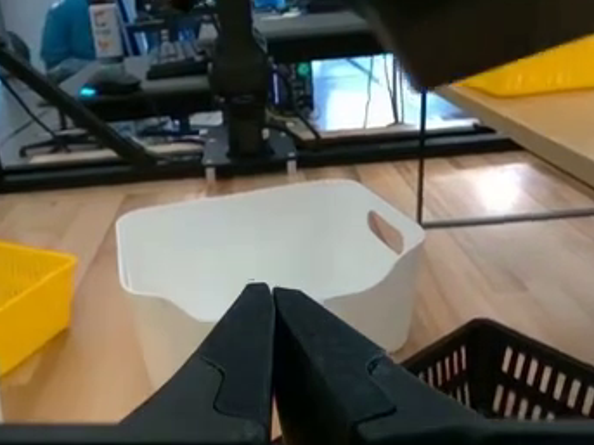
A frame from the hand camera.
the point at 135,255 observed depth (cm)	44.0
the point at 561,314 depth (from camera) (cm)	43.9
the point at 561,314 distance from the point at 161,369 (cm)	29.2
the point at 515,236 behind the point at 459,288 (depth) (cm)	8.8
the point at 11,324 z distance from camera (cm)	37.3
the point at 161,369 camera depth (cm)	35.5
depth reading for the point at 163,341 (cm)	34.4
